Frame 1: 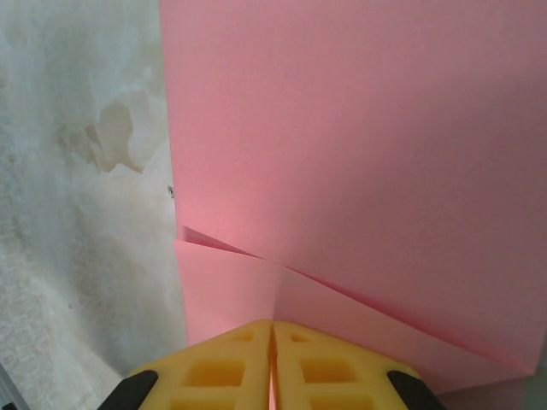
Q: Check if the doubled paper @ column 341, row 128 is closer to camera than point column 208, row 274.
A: yep
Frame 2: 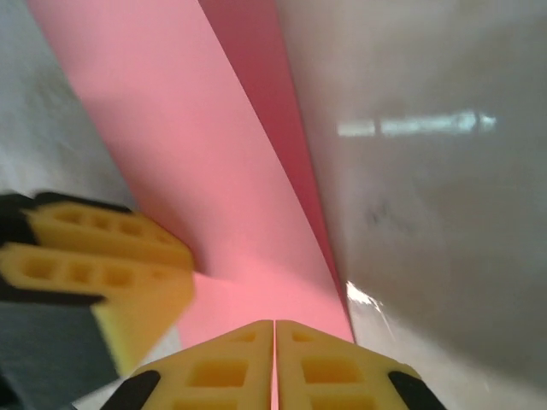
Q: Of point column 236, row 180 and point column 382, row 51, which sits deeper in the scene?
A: Point column 236, row 180, I'd say.
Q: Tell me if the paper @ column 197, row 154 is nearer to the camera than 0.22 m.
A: yep
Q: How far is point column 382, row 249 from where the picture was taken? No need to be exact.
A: Point column 382, row 249 sits about 0.10 m away.
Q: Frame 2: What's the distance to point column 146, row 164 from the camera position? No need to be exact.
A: Close to 0.14 m.
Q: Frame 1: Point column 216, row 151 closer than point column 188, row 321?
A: yep
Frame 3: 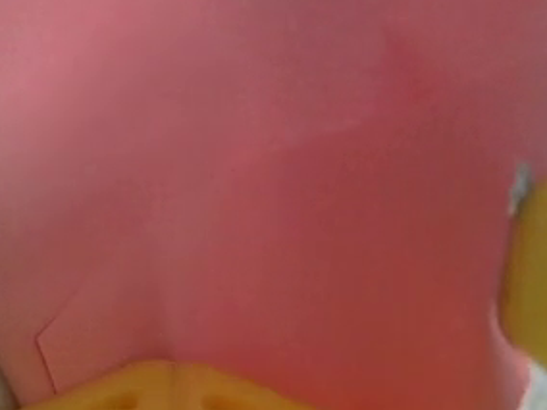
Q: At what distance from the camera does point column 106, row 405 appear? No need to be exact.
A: Roughly 0.08 m.
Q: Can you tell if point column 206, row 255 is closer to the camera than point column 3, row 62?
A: nope
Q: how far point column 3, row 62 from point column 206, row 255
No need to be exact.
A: That's roughly 0.03 m.
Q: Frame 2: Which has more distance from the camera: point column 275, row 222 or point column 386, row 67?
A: It's point column 275, row 222.
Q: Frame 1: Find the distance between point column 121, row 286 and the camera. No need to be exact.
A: Somewhere near 0.15 m.
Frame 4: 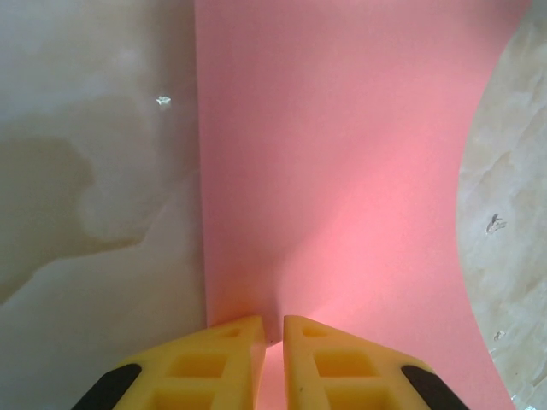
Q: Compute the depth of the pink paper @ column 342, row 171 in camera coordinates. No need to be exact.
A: Somewhere near 0.09 m.
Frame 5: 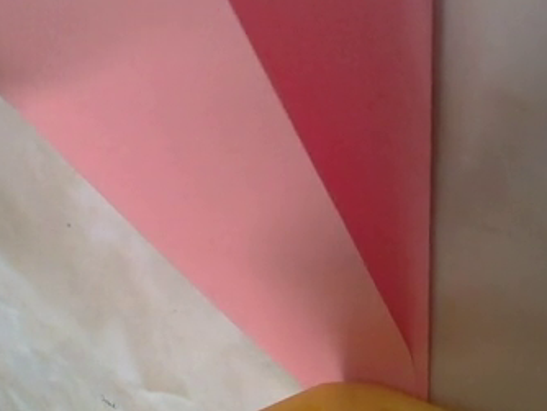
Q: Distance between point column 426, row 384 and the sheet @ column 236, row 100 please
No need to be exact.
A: My estimate is 0.04 m.
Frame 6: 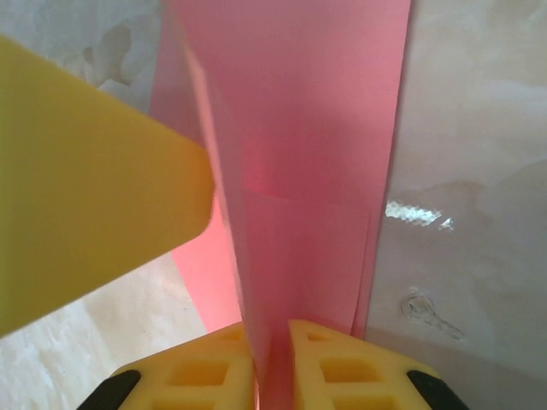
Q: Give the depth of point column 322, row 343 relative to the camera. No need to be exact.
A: I'd say 0.07 m.
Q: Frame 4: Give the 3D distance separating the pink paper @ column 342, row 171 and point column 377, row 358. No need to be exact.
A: Somewhere around 0.05 m.
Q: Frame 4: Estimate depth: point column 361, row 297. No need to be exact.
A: It's about 0.11 m away.
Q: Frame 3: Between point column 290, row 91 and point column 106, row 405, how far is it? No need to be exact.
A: About 0.04 m, straight-line.
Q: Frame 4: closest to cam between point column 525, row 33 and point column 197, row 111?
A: Point column 197, row 111 is nearer the lens.
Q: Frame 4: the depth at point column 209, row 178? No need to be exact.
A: Point column 209, row 178 sits about 0.07 m away.
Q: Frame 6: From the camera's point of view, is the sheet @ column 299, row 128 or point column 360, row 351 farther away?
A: The sheet @ column 299, row 128, I'd say.
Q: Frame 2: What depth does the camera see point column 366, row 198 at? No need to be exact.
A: Somewhere near 0.09 m.
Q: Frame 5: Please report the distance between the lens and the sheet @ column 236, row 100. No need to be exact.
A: Approximately 0.08 m.
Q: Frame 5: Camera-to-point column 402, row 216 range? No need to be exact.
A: It's roughly 0.07 m from the lens.
